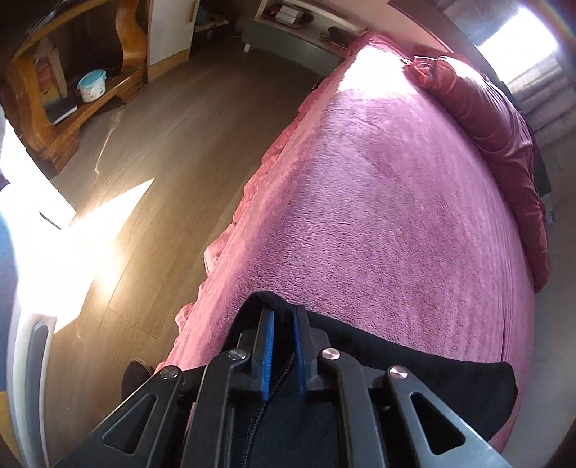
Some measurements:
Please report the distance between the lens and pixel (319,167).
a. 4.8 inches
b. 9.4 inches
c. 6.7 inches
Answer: c
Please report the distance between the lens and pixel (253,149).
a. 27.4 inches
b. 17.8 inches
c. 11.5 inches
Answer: a
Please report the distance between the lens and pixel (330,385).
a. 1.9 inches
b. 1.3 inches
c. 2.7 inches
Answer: c
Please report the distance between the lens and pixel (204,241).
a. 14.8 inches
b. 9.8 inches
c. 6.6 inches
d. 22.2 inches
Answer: d
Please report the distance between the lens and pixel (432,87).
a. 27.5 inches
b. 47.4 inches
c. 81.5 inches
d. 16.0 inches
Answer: d
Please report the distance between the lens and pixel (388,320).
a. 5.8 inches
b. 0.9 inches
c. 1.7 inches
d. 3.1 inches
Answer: a
